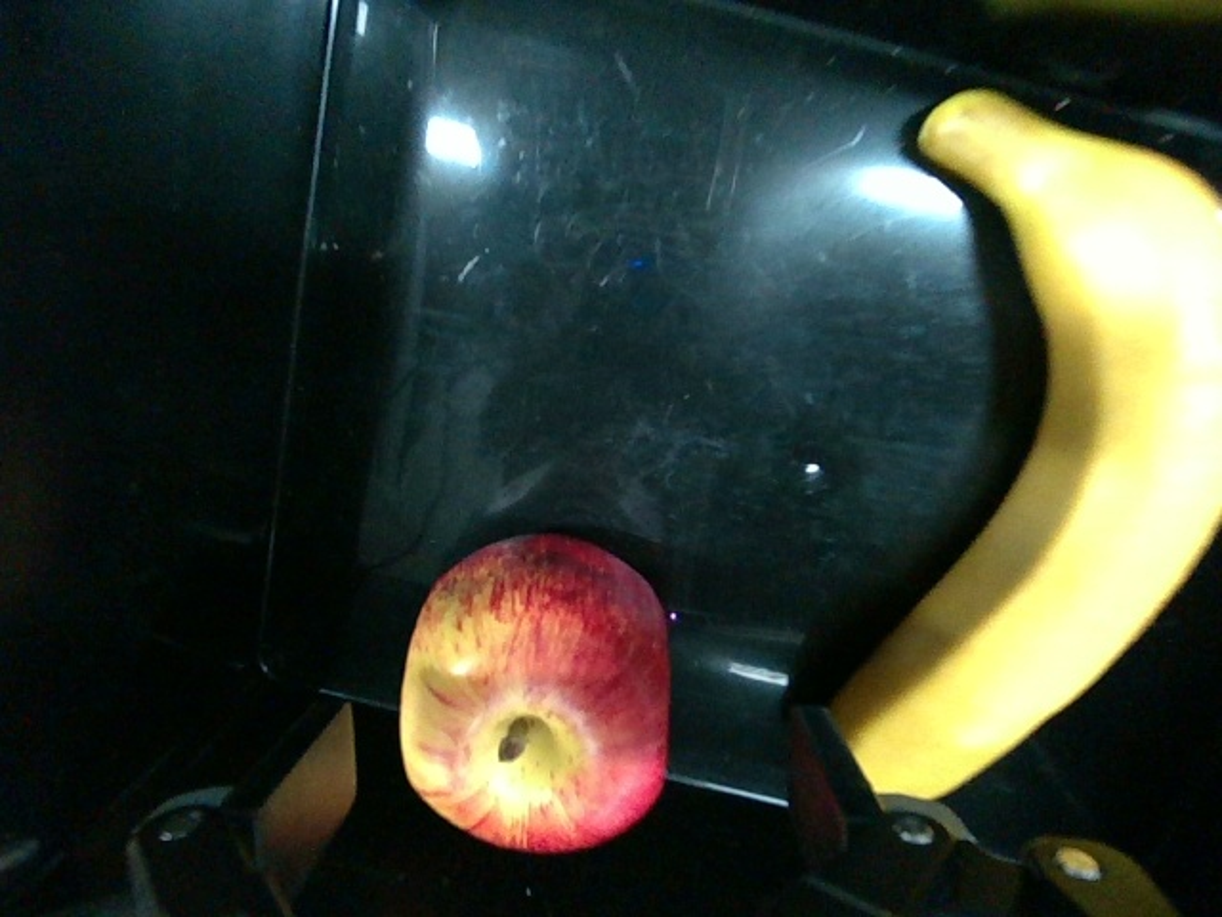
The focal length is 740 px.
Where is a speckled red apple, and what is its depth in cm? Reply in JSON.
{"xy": [539, 694], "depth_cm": 16.0}
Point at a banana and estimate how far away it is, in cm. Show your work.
Pixel: (1089, 480)
Opposite edges: (1007, 750), (1098, 142)
Apparent size = sqrt((1098 - 1007)^2 + (750 - 142)^2) = 615 px
True size ≈ 14.6 cm
Distance = focal length * true size / apparent size = 740 * 14.6 / 615 = 17.6 cm
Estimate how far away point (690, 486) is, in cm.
21.1
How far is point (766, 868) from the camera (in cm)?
21.9
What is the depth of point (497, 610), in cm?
16.5
